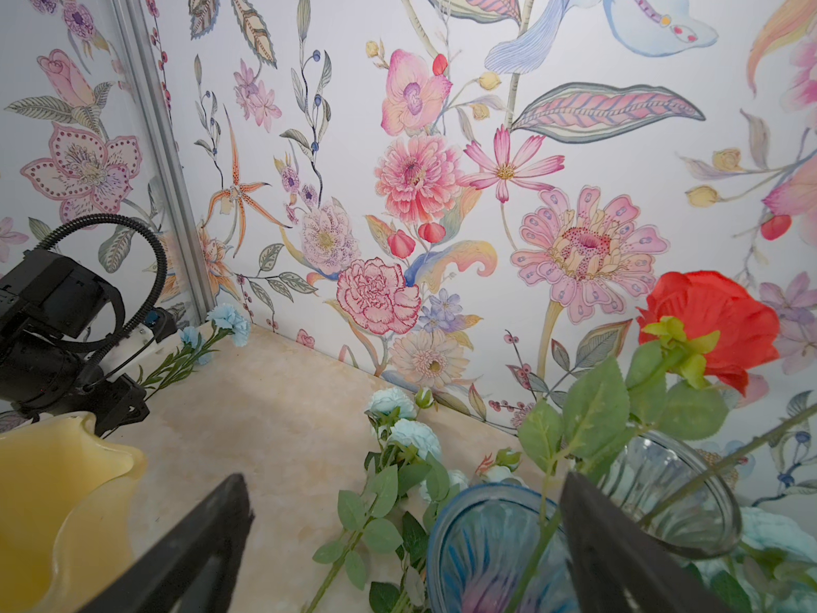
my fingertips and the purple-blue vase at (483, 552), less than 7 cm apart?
No

